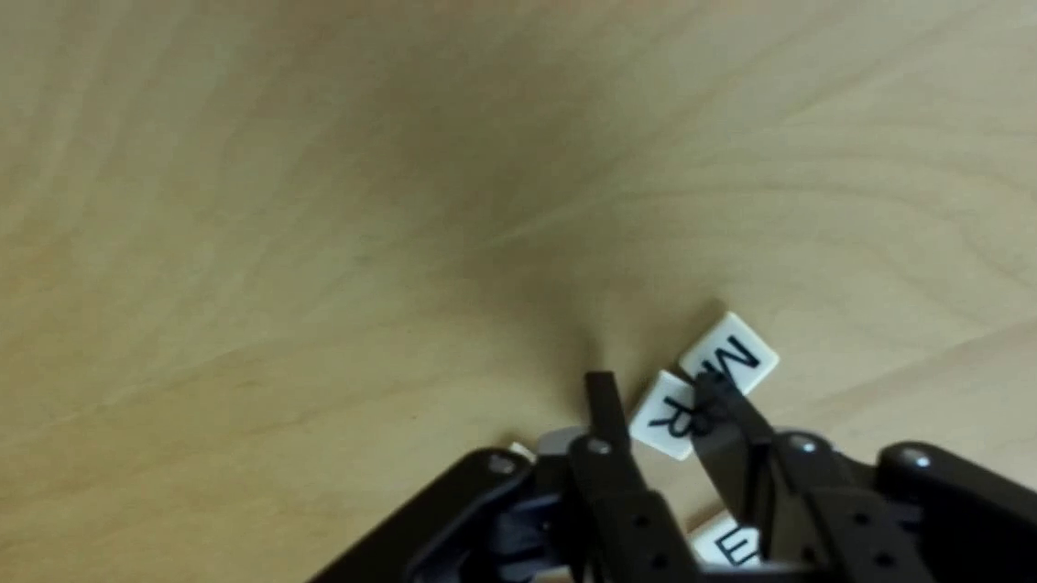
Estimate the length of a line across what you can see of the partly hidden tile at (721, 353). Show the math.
Real size ≈ 1.9 cm
Edges: (703, 335), (755, 387)
Size in the image = √((755 - 703)² + (387 - 335)²) = 74 px
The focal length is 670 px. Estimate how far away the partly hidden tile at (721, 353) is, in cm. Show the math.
Distance from the camera = focal length × real size / size in the image = 670 × 1.9 / 74 = 17.2 cm
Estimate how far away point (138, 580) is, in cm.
18.5
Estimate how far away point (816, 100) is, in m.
0.156
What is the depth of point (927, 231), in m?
0.167
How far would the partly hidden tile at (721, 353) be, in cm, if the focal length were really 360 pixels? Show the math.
Distance from the camera = focal length × real size / size in the image = 360 × 1.9 / 74 = 9.2 cm
